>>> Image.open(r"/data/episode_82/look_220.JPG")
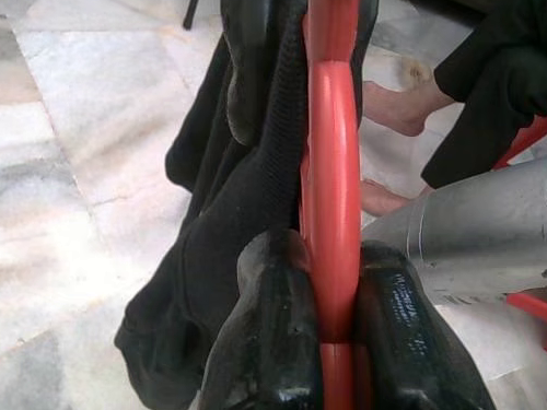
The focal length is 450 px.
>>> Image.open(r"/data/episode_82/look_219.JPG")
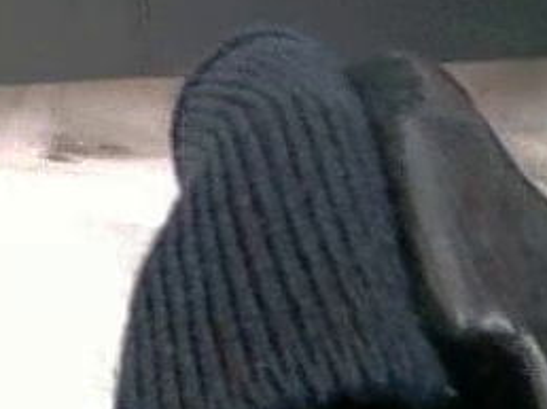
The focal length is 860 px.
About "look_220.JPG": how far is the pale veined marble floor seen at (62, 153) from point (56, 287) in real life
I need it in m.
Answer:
0.294 m
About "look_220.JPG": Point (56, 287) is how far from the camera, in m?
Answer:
0.811 m
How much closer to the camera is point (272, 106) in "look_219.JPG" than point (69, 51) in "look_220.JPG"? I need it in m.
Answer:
1.008 m
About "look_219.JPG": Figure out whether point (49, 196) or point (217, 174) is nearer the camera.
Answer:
Point (217, 174)
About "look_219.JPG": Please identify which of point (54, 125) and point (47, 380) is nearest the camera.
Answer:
Point (47, 380)
